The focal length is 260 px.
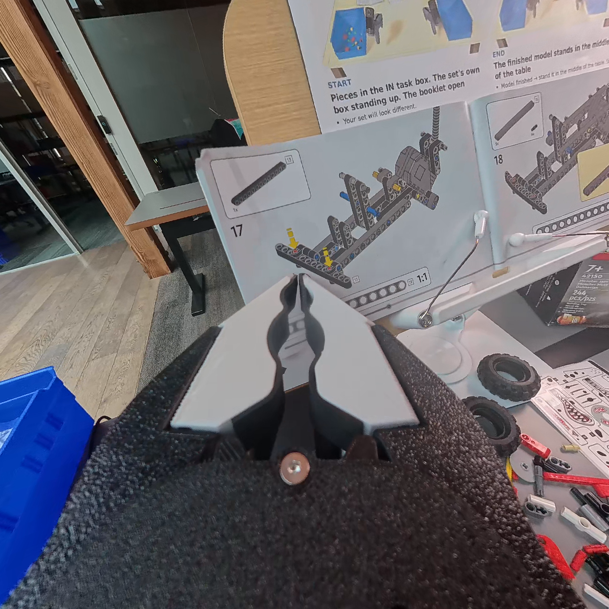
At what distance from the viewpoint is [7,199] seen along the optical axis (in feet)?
9.016

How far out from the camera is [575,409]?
0.267 meters

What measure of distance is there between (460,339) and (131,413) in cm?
39.4

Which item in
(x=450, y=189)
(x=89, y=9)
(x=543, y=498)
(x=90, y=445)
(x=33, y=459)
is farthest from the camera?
(x=89, y=9)

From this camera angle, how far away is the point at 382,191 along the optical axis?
0.173m

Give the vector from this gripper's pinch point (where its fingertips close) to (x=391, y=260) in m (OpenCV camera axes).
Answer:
(0.062, -0.017, 0.029)

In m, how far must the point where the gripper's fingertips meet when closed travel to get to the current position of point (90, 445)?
0.369

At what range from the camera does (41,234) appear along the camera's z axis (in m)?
3.342

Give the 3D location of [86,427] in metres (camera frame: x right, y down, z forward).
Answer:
(-0.282, 0.159, 0.331)

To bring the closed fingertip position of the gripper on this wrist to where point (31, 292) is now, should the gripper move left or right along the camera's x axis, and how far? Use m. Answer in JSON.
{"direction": "left", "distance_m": 2.560}

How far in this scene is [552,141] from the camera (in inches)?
8.00

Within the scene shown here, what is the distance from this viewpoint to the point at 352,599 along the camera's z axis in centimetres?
3.7

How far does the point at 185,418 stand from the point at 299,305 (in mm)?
103

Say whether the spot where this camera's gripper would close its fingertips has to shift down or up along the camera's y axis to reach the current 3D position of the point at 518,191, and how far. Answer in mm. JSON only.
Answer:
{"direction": "up", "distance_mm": 75}

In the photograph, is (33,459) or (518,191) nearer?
(518,191)

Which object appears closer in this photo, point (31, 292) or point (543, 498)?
point (543, 498)

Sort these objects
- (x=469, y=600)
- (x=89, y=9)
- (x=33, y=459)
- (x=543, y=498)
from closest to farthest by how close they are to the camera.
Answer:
(x=469, y=600) < (x=543, y=498) < (x=33, y=459) < (x=89, y=9)

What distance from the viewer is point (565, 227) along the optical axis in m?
0.218

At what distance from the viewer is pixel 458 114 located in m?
0.177

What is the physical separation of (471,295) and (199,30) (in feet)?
11.947

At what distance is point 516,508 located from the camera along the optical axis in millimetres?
50

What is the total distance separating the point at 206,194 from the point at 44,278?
3591mm

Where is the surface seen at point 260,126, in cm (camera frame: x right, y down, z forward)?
(-2.6, -10.6, 15.2)

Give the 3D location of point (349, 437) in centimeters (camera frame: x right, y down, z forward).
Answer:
(1.2, 3.7, 7.0)

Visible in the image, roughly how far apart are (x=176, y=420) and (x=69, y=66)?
12.199 ft

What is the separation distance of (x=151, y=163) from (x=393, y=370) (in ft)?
12.254

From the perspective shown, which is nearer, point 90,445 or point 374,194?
point 374,194
